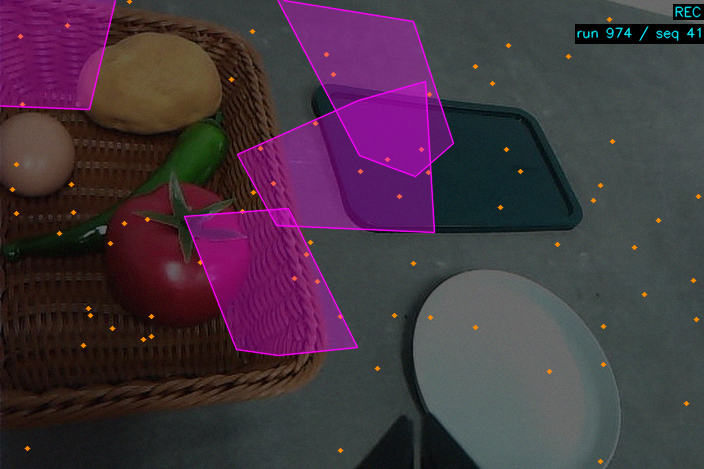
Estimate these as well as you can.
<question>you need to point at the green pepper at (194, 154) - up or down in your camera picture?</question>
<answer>Up.</answer>
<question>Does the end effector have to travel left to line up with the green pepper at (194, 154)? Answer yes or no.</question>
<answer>Yes.</answer>
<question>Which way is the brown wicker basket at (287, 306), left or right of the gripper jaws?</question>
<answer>Left.</answer>
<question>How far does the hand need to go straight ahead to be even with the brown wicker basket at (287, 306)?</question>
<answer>22.7cm.</answer>
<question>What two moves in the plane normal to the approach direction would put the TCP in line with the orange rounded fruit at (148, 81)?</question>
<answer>Left by 17.6cm / up by 6.7cm.</answer>
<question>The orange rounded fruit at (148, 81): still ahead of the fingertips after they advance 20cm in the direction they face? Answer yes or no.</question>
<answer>Yes.</answer>
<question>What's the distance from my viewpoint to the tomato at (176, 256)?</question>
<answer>31.1cm.</answer>
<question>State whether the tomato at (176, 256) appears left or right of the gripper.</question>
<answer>Left.</answer>
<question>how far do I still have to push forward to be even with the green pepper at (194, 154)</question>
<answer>30.0cm.</answer>
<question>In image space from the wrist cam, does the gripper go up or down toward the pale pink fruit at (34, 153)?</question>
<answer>Up.</answer>
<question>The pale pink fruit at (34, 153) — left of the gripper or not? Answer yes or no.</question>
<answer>Yes.</answer>
